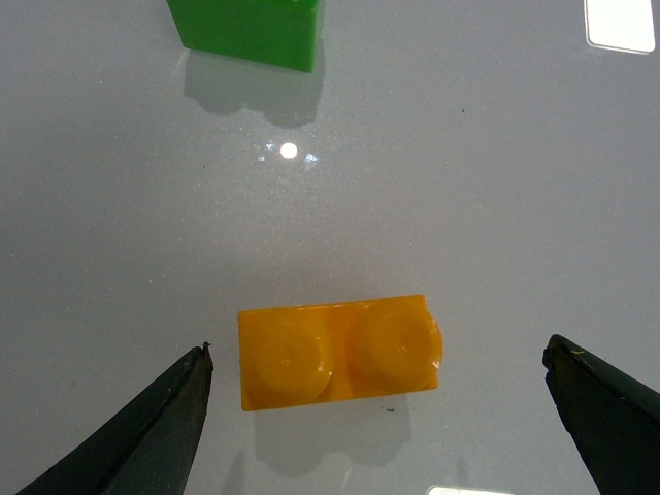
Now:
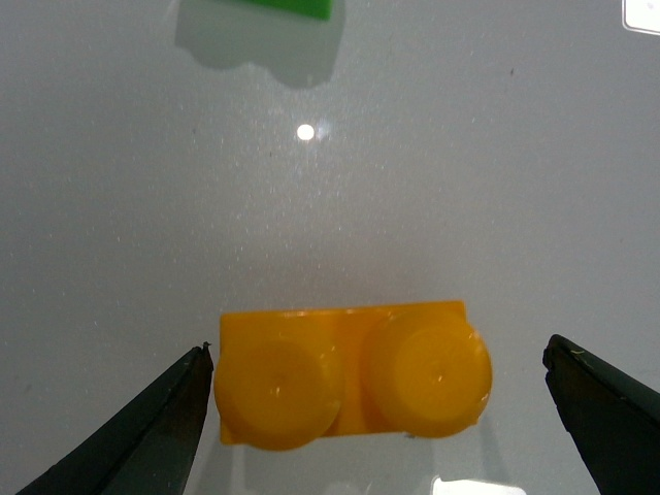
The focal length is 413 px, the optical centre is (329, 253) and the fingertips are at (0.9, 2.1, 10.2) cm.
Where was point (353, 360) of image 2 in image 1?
[341, 341]
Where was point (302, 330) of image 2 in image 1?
[302, 319]
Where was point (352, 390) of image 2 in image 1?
[340, 363]
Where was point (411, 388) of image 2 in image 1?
[383, 356]
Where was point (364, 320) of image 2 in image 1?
[348, 312]
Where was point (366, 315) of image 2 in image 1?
[349, 308]
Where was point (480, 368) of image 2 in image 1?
[433, 342]
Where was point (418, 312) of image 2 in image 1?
[388, 303]
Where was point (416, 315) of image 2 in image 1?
[386, 304]
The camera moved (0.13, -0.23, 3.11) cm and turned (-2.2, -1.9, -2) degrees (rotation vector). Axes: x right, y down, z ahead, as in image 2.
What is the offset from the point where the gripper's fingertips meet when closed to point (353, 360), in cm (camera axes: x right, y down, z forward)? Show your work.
Same point in image 1: (341, 341)
Lens distortion: small
Without the rotation = (341, 341) rotated by (2.2, 1.9, 2) degrees = (352, 325)
Disparity in y = 325 - 360 = -35 px
Pixels from centre = 325 - 253 = 72 px
Depth = (focal length · move down - pixels from centre · move ahead) / disparity = (413 · (-0.23) - 72 · 3.11) / (-35) = (-94.99 - 223.92) / (-35) = -318.91 / (-35) = 9.1 cm
Right of the camera = (x - centre x) · depth / focal length = (353 - 329) · 9.1 / 413 = 0.5 cm
Down from the camera = (y - centre y) · depth / focal length = (360 - 253) · 9.1 / 413 = 2.4 cm
From the fingertips = (right, down, depth) - fingertips = (0.5, 2.4, 9.1) - (0.9, 2.1, 10.2) = (-0.4, 0.3, -1.1) cm
Would closing now pinch that exact spot? yes
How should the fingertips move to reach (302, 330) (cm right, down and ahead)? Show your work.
Same point in image 1: (302, 319)
Lens distortion: small
Without the rotation = (302, 319) rotated by (2.2, 1.9, 2) degrees = (314, 302)
Disparity in y = 302 - 330 = -28 px
Pixels from centre = 302 - 253 = 49 px
Depth = (focal length · move down - pixels from centre · move ahead) / disparity = (413 · (-0.23) - 49 · 3.11) / (-28) = (-94.99 - 152.39) / (-28) = -247.38 / (-28) = 8.8 cm
Right of the camera = (x - centre x) · depth / focal length = (302 - 329) · 8.8 / 413 = -0.6 cm
Down from the camera = (y - centre y) · depth / focal length = (330 - 253) · 8.8 / 413 = 1.6 cm
From the fingertips = (right, down, depth) - fingertips = (-0.6, 1.6, 8.8) - (0.9, 2.1, 10.2) = (-1.5, -0.5, -1.4) cm
Would closing now pinch that exact spot? maybe
